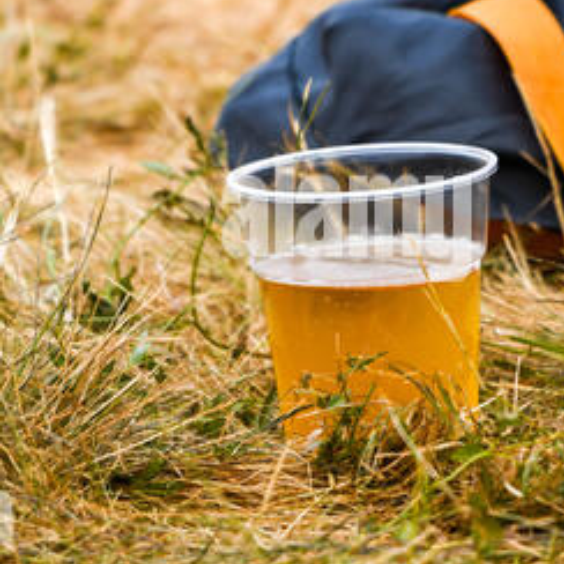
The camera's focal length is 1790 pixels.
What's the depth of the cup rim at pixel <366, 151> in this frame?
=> Roughly 0.575 m.
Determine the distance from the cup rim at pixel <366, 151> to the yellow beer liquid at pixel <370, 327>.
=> It's about 0.078 m.
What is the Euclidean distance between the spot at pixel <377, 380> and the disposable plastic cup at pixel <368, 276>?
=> Roughly 0.031 m.
